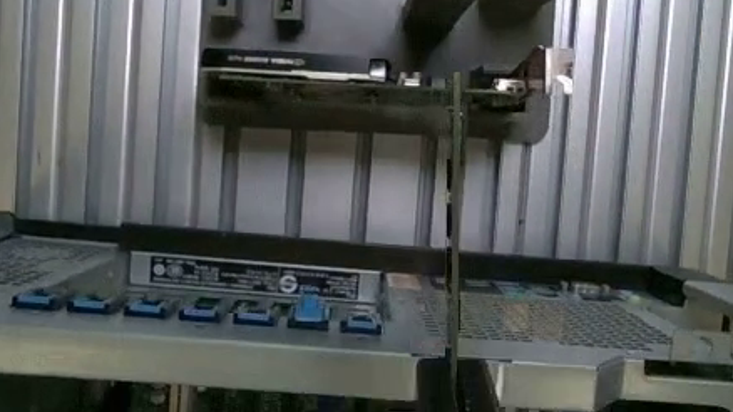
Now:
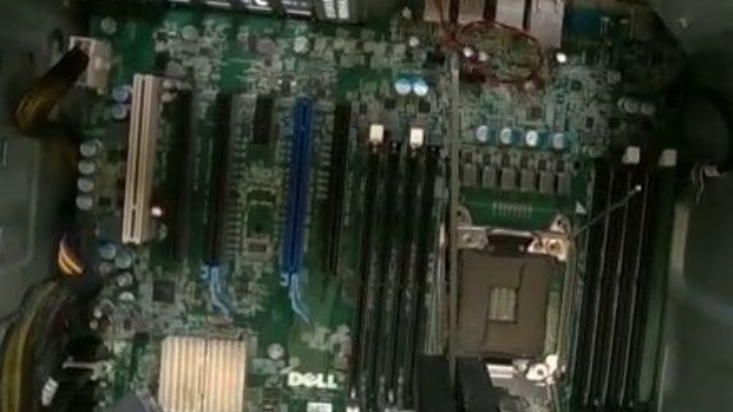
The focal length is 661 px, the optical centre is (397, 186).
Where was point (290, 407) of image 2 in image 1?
out of view
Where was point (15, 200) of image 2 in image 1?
out of view
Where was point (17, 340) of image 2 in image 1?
out of view
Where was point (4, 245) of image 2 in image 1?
out of view
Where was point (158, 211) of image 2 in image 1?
out of view
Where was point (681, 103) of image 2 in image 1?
hidden
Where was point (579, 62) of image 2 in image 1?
hidden
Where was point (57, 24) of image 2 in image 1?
hidden
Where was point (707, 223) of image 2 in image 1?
out of view
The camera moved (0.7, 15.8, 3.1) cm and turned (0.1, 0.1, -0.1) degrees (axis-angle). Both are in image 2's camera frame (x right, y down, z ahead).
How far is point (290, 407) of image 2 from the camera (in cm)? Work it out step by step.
Same point in image 1: out of view, so can't triangulate
Depth by eye: about 36.0 cm
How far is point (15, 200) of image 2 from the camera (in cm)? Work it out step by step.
Same point in image 1: out of view, so can't triangulate
Depth by eye: about 30.2 cm
